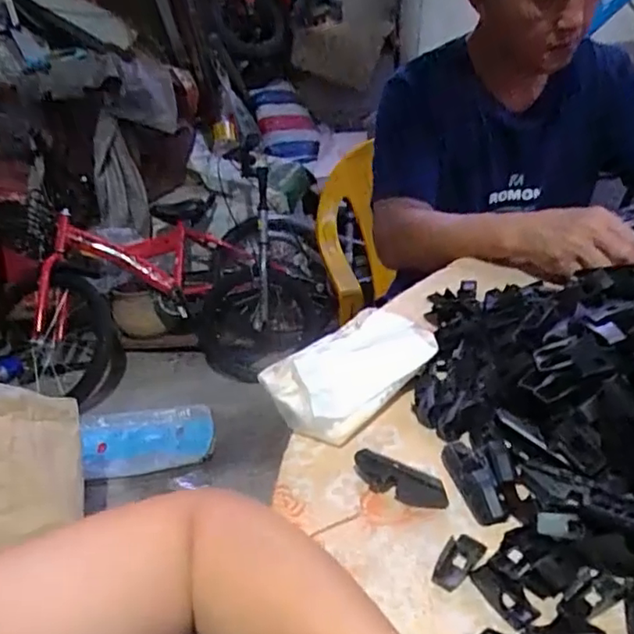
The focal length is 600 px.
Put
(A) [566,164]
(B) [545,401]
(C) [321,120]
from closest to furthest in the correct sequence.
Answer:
1. (B) [545,401]
2. (A) [566,164]
3. (C) [321,120]

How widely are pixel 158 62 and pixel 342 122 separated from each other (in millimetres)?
815

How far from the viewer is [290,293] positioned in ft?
6.478

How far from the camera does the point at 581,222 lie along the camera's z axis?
24.91 inches

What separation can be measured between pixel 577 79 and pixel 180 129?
1332mm

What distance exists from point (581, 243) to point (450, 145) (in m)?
0.466

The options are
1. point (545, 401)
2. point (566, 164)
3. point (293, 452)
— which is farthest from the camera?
point (566, 164)

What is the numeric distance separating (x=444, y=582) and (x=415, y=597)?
0.066 ft

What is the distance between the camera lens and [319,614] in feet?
0.920

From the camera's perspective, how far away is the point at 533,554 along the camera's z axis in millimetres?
343

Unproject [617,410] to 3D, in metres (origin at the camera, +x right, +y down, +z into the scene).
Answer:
(0.200, 0.062, 0.392)

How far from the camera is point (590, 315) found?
46.6 centimetres

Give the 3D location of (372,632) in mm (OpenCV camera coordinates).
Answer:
(26, 148, 274)

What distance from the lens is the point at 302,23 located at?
2548 millimetres

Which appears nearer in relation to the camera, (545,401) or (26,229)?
(545,401)

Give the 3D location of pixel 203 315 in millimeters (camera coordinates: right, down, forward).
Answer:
(-367, -3, 1929)

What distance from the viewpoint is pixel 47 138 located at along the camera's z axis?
178.6 centimetres

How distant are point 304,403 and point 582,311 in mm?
235

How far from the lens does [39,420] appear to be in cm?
119.7

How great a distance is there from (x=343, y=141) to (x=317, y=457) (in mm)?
2188

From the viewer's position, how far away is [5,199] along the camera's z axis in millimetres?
1839

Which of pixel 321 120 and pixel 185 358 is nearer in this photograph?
pixel 185 358

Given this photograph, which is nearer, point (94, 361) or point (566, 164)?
point (566, 164)
